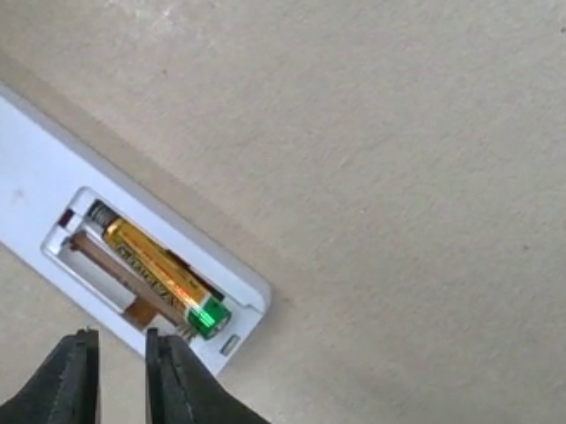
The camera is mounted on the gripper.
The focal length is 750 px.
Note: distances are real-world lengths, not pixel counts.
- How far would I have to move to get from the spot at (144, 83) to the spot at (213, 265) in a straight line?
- Approximately 6.0cm.
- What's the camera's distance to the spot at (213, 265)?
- I'd say 20.5cm.
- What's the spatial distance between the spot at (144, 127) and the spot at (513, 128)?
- Straight line: 10.2cm.
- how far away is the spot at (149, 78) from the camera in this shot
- I'd say 22.2cm.
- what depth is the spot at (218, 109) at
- It's roughly 22.2cm from the lens.
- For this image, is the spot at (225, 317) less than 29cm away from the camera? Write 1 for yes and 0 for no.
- 1
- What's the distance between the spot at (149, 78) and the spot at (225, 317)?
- Around 7.5cm, point to point.
